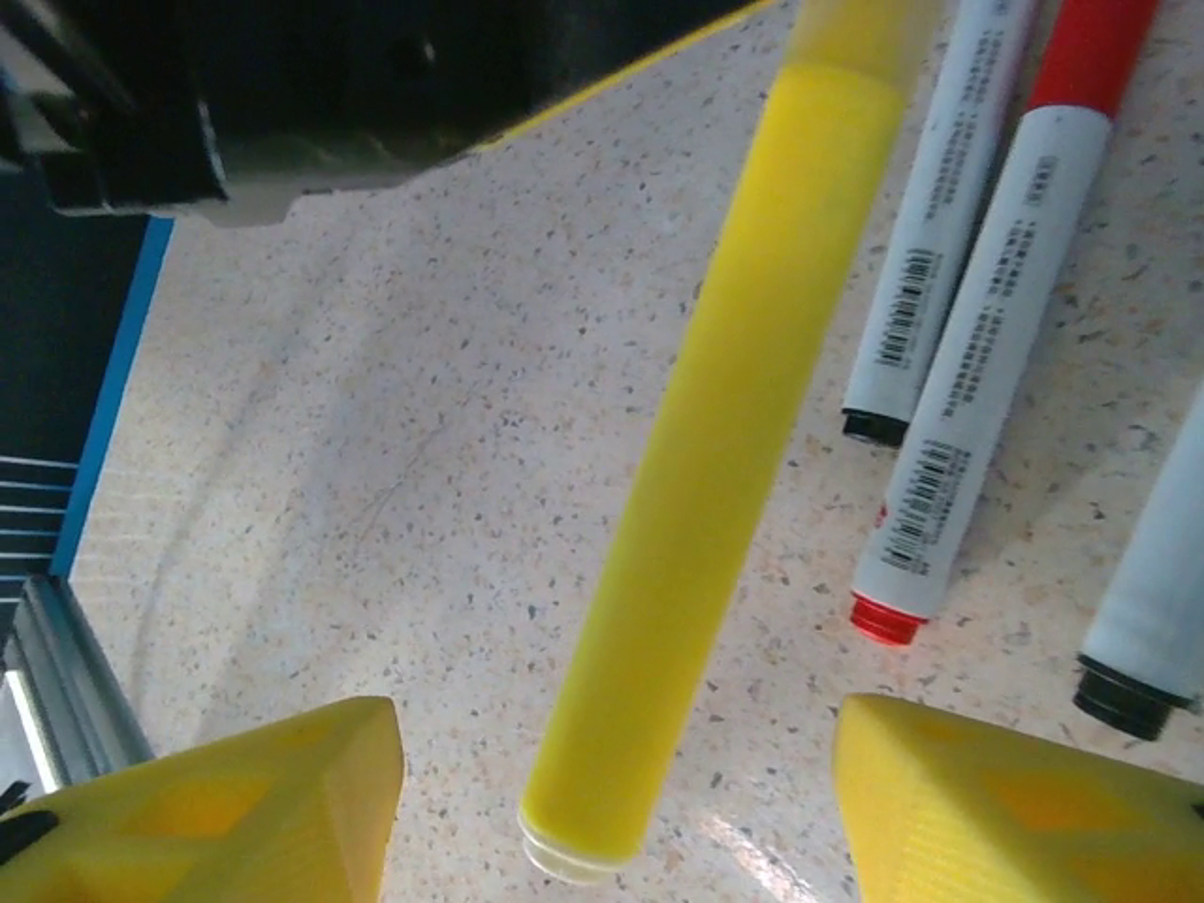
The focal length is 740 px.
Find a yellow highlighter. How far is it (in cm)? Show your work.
Location: (734, 433)
Endpoints: (661, 407), (785, 451)
Span in pixels = √((785 - 661)² + (451 - 407)²) = 132 px
Real span ≈ 1.6 cm
Depth = focal length × real span / span in pixels = 740 × 1.6 / 132 = 9.0 cm
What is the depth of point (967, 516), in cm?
14.3
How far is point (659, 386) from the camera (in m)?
0.20
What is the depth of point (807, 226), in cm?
8.5
